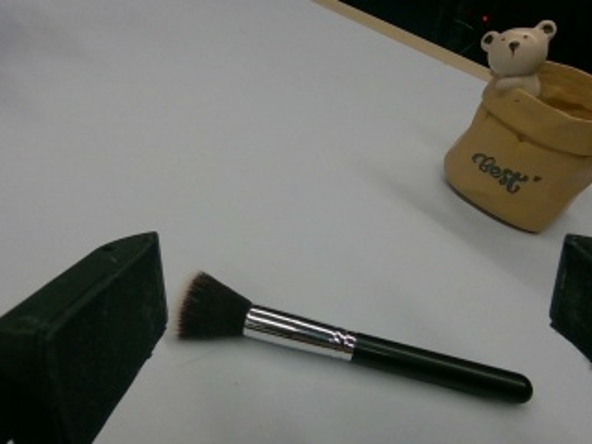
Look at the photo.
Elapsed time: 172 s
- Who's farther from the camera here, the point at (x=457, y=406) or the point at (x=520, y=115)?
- The point at (x=520, y=115) is the farther one.
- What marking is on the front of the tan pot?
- It has dark, script-style lettering that appears to read "Best".
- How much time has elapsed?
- 172 seconds have elapsed.
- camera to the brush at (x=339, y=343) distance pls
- That's 16.2 cm.
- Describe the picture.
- A makeup brush lies on a white surface between two dark gripper fingers, with a tan bag-shaped pot decorated with a small white bear at the upper right.
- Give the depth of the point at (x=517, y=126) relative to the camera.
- Maybe 20.4 cm.
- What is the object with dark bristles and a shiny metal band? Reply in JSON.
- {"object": "makeup brush"}
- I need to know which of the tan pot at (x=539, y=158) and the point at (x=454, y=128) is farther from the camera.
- The point at (x=454, y=128) sits farther back.
